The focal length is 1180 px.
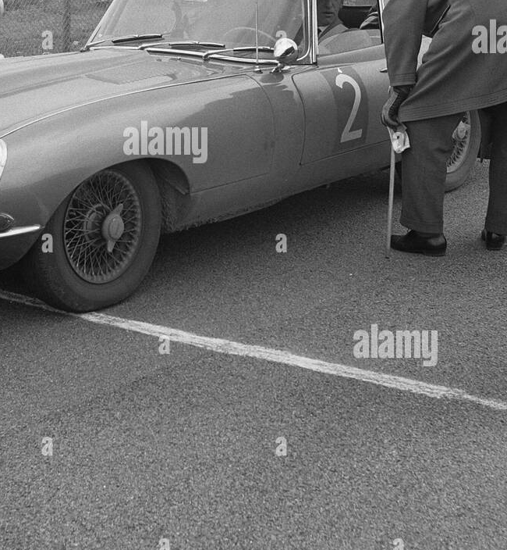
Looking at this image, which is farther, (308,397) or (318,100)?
(318,100)

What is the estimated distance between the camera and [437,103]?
5.47 m

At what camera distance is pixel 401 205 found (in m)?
6.13

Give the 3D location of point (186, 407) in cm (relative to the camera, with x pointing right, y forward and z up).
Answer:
(-22, 396, -44)

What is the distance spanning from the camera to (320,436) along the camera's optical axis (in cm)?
378

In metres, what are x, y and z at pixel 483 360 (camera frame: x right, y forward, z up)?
(0.83, 4.43, -0.31)

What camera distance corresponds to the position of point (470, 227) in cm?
620

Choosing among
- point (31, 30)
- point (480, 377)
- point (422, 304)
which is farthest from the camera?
point (31, 30)

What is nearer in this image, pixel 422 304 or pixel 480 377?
pixel 480 377

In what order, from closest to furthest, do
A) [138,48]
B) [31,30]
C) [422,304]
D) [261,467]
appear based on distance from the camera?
1. [261,467]
2. [422,304]
3. [138,48]
4. [31,30]

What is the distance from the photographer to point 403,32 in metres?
5.43

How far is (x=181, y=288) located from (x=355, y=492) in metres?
1.92

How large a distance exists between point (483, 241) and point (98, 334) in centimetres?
220

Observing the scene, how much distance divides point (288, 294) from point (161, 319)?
624 millimetres

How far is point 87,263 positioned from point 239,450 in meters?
1.41

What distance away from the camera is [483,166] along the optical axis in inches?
295

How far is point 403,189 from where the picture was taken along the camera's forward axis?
18.5 feet

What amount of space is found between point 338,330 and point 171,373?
0.79 m

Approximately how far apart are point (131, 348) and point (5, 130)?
986 millimetres

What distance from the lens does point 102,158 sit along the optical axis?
4619 mm

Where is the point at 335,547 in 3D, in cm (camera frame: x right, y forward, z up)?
(21, 314, -70)

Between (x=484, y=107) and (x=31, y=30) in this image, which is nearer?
(x=484, y=107)

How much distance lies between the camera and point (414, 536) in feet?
10.5
